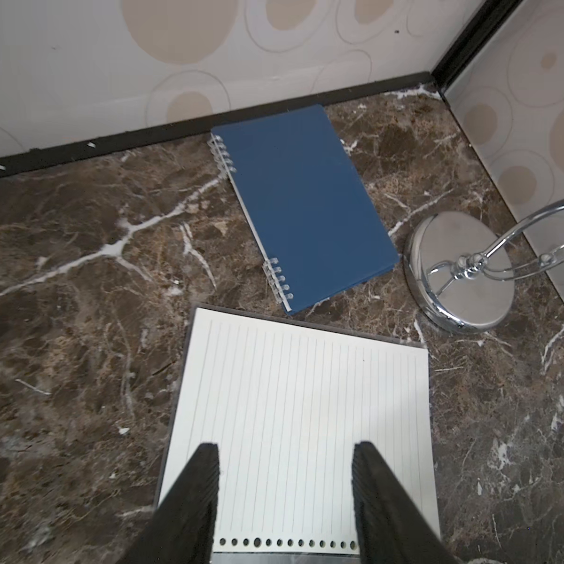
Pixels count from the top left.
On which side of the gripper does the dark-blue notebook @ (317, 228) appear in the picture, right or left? right
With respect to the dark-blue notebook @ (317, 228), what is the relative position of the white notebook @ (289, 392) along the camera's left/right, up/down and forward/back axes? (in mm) 32 left, 155 down, 50 back
